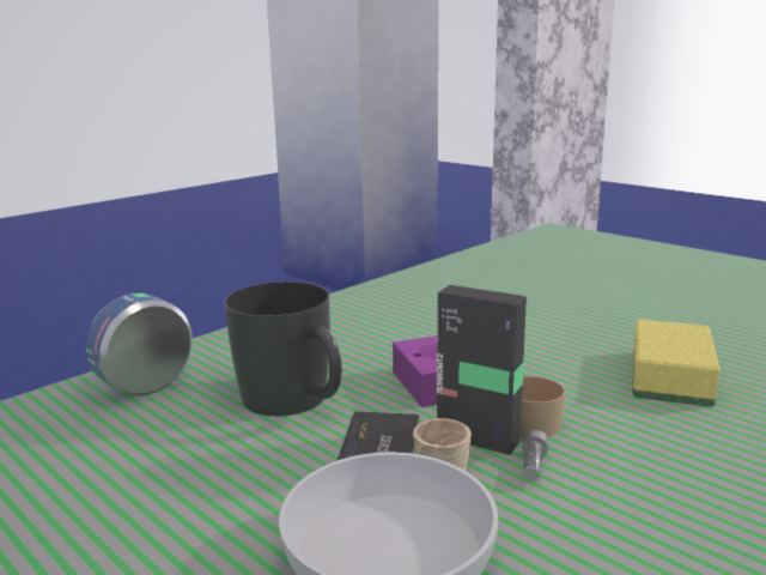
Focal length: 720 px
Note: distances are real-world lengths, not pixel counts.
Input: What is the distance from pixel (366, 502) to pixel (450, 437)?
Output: roughly 8.8 centimeters
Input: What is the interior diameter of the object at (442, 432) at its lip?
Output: roughly 3.5 centimeters
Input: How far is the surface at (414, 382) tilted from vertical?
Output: roughly 0°
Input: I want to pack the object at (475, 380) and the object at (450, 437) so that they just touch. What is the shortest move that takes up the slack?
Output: roughly 1.9 centimeters
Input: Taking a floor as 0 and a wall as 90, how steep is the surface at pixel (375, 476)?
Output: roughly 73°
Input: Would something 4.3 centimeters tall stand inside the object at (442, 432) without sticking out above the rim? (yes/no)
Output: no
